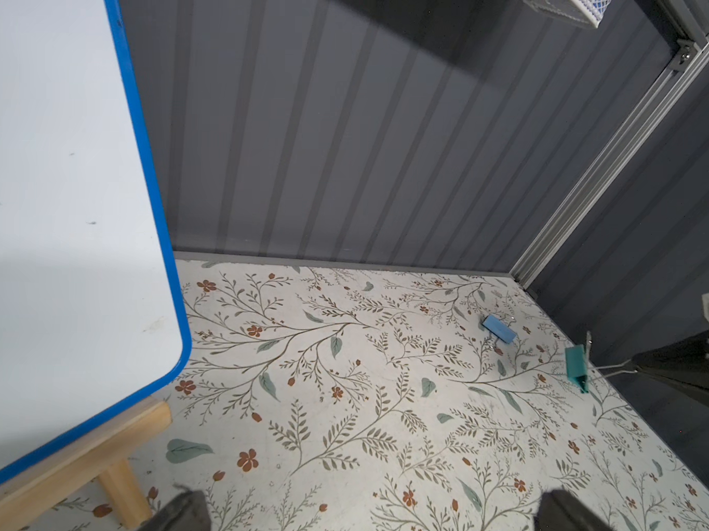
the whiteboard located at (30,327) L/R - left
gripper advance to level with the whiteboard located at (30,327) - 6 cm
